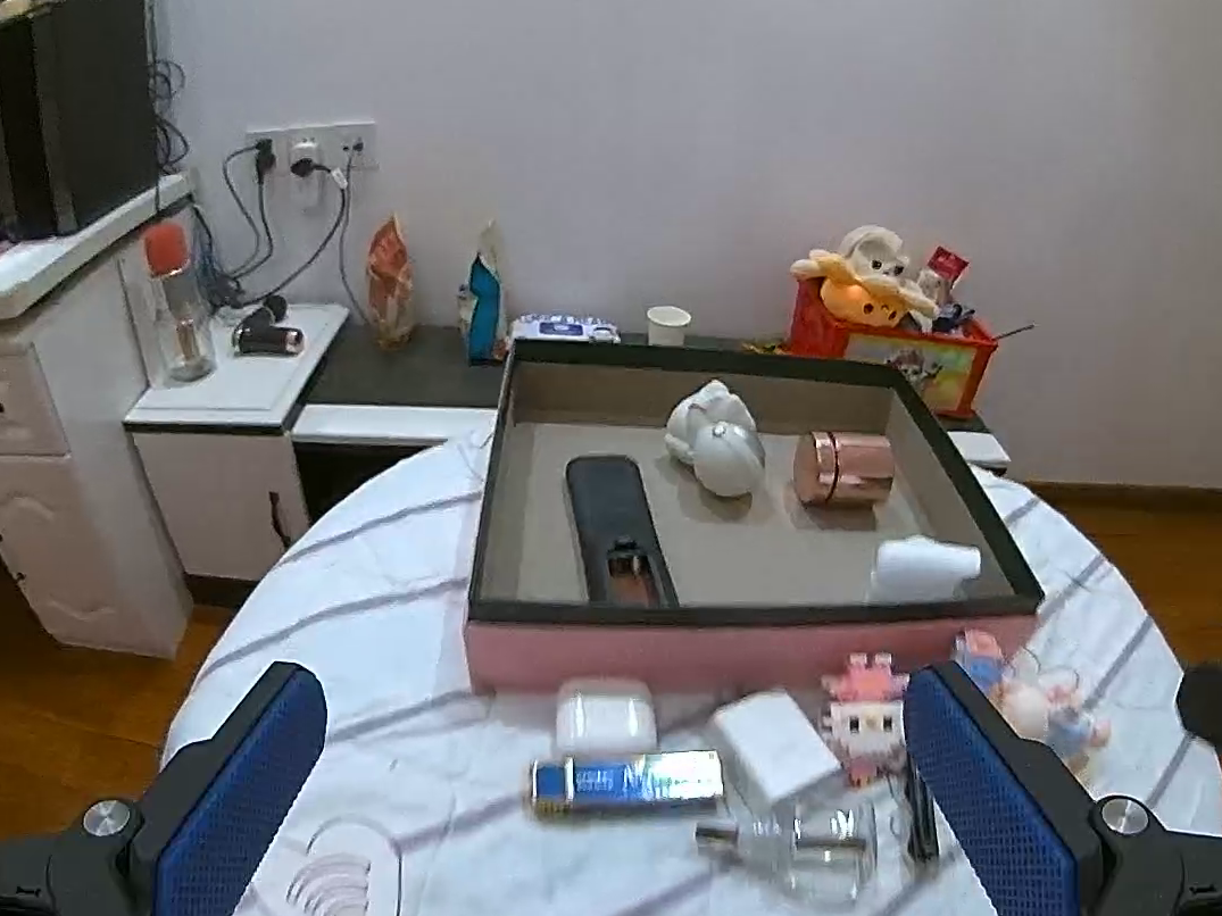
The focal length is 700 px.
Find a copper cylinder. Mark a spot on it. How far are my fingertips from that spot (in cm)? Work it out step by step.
Where the fingertips would meet: at (607, 648), depth: about 13.1 cm
Copper cylinder: at (842, 469), depth: about 41.6 cm
Forward = object depth - fingertip depth = 41.6 - 13.1 = 28.5 cm
Right of the fingertips: about 14.5 cm
Down from the fingertips: about -3.2 cm
Total distance = sqrt(forward^2 + right^2 + down^2) = sqrt(28.5^2 + 14.5^2 + (-3.2)^2) = 32.1 cm
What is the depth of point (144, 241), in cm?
84.9
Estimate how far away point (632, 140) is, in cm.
110.9
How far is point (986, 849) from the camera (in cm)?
7.5
